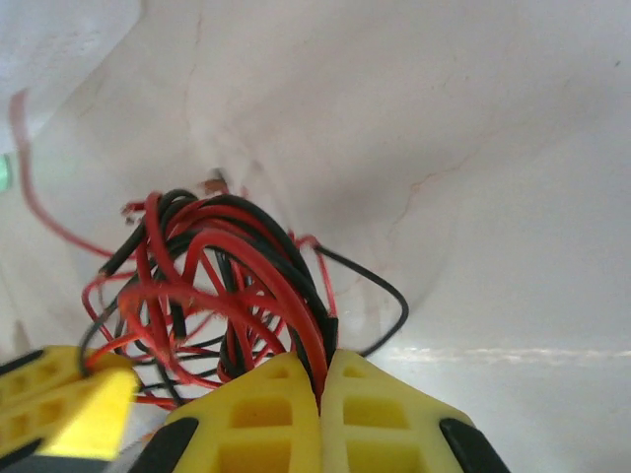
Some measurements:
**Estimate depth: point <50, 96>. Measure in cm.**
30.1 centimeters

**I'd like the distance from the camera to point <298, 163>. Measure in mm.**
214 millimeters

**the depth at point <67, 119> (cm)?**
35.7 centimeters

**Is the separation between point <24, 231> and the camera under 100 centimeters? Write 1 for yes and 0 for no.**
1

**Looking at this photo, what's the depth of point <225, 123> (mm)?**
240 millimeters

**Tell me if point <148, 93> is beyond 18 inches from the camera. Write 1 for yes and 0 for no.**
0

